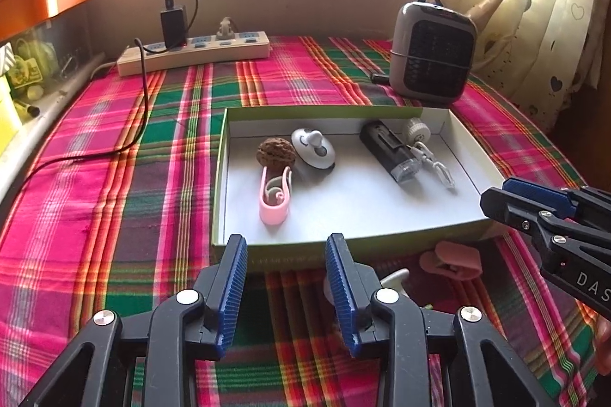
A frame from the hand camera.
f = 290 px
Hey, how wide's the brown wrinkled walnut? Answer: 2.9 cm
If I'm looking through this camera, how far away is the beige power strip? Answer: 41.6 cm
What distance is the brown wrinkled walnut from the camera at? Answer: 22.6 cm
